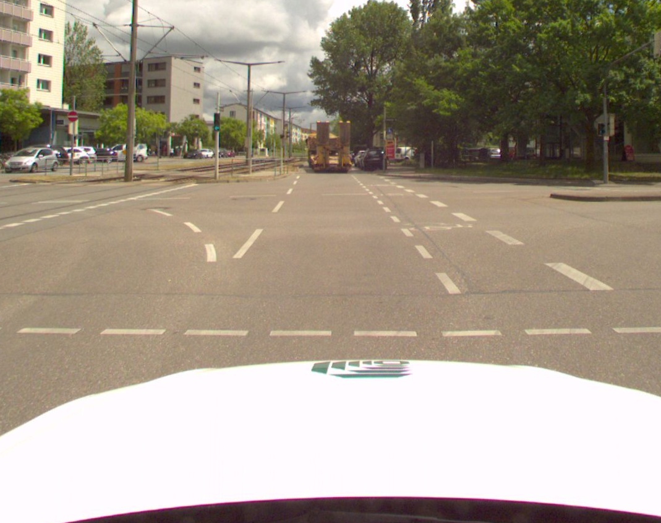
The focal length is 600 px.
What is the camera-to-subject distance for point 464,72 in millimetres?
37131

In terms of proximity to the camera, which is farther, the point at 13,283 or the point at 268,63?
the point at 268,63

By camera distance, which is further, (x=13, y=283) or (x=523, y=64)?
(x=523, y=64)

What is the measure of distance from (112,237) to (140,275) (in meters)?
3.42

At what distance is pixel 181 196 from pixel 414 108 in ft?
77.6

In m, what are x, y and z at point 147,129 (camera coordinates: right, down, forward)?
(-20.11, -14.25, 65.10)

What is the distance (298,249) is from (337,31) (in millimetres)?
69882

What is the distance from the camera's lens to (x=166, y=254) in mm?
8680

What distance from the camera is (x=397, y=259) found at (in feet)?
26.9

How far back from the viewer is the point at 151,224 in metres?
12.0

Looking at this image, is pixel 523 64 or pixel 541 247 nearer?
pixel 541 247

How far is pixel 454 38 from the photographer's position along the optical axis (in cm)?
4338

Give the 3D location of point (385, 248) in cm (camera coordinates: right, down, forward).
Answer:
(81, -20, 896)

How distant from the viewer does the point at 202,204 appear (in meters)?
16.6

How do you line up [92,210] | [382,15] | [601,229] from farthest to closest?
[382,15], [92,210], [601,229]

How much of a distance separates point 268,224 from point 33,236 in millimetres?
4081

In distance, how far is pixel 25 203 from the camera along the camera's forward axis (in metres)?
17.0

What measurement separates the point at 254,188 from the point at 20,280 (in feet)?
53.8

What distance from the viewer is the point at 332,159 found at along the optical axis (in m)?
43.0

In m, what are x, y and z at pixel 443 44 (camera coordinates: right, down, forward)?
(8.09, -15.19, 40.77)

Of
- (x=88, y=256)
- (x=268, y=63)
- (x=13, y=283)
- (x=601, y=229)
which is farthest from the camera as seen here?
(x=268, y=63)

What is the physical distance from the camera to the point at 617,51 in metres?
26.5

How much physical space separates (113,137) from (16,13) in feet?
52.2
